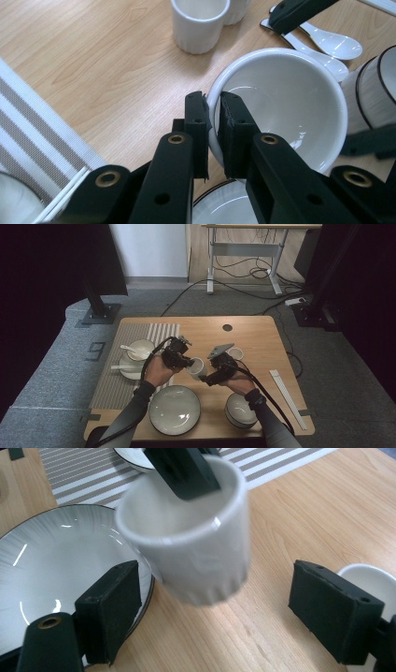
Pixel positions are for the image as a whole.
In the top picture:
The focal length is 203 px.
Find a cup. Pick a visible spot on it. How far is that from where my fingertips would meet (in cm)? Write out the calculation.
Where the fingertips would meet: pixel (216, 123), depth ≈ 11.2 cm
Cup: pixel (280, 107), depth ≈ 11.4 cm
Forward = object depth - fingertip depth = 11.4 - 11.2 = 0.2 cm
Right of the fingertips ≈ 3.7 cm
Down from the fingertips ≈ -0.9 cm
Total distance = sqrt(forward^2 + right^2 + down^2) = sqrt(0.2^2 + 3.7^2 + (-0.9)^2) = 3.8 cm
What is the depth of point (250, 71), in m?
0.10
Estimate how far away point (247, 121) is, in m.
0.08
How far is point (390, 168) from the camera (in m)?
0.25
